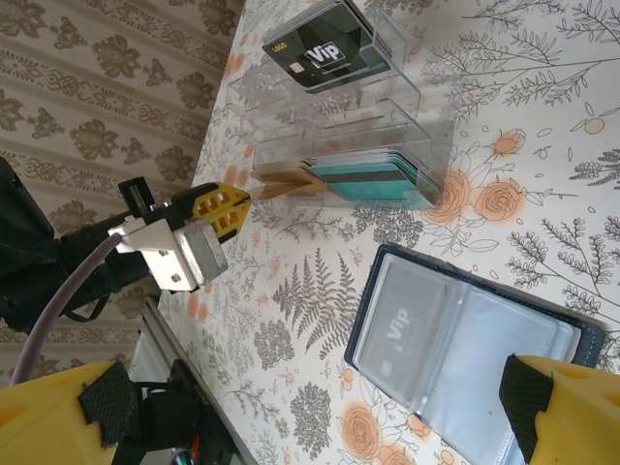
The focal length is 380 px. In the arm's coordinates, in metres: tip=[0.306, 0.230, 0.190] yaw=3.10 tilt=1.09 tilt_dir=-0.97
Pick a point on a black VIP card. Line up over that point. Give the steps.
Black VIP card: at (319, 48)
Where the gripper would land: (564, 369)
Gap right in the image ≈ -0.066 m
Gap up in the image ≈ 0.203 m
Image right, in the arm's axes = (cos(yaw), sin(yaw)) = (cos(3.10), sin(3.10)) = (-0.999, 0.042)
Image up, in the arm's axes = (-sin(yaw), cos(yaw)) = (-0.042, -0.999)
Move = gap right × image right + gap up × image up = -0.066 × (-0.999, 0.042) + 0.203 × (-0.042, -0.999) = (0.057, -0.206) m
New position = tip + move = (0.306, 0.230) + (0.057, -0.206) = (0.363, 0.024) m
Distance to move = √(0.057² + (-0.206)²) = 0.214 m
Already lined up (within 0.02 m)? 0.214 ≥ 0.02, so no
